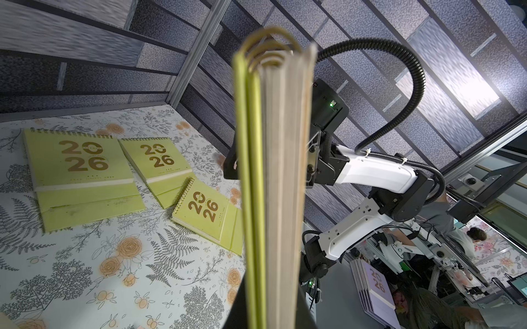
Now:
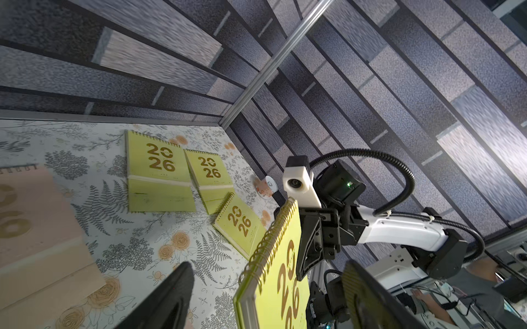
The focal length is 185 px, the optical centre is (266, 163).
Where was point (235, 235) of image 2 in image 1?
[200, 223]
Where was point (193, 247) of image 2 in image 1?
[148, 251]
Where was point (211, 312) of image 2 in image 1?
[181, 312]
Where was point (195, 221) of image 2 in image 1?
[147, 221]
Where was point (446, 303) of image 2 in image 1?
[410, 234]
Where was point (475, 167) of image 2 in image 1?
[431, 105]
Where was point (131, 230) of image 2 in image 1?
[53, 254]
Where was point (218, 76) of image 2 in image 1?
[143, 40]
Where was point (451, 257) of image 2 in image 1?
[415, 198]
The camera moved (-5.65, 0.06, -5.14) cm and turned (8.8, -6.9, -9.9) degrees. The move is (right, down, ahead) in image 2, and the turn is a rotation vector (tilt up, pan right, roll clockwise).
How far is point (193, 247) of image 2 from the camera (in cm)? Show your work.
Same point in image 1: (148, 251)
Lens distortion: small
Without the rotation = (148, 251) rotated by (-8.8, 6.9, 9.9) degrees = (154, 260)
Parallax in x = 154 − 193 = -39 px
Pixels from centre = 154 − 266 = -112 px
Depth = (focal length × move right − pixels from centre × move ahead) ÷ parallax = (185 × (-5.65) − (-112) × (-5.14)) ÷ (-39) = (-1045.25 − 575.68) ÷ (-39) = -1620.93 ÷ (-39) = 41.6 cm
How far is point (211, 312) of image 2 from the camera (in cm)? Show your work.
Same point in image 1: (181, 312)
Lens distortion: small, but non-square pixels can throw off triangulation
Estimated depth ≈ 37.3 cm
